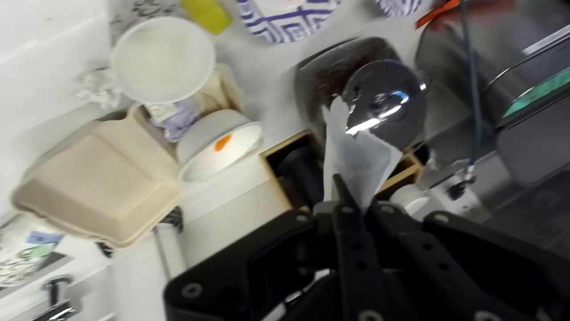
**Question:** Find the distance between the point at (157,115) and the camera. [cm] Roughly is fine.
**Answer:** Roughly 43 centimeters.

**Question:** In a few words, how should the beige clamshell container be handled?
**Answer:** Gently, without crushing its sides

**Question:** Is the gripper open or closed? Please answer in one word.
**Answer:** Closed

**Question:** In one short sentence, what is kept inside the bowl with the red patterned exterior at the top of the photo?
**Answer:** The patterned bowl at the top is blue and white, not red.

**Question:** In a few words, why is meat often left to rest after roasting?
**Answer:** To help it retain its juices

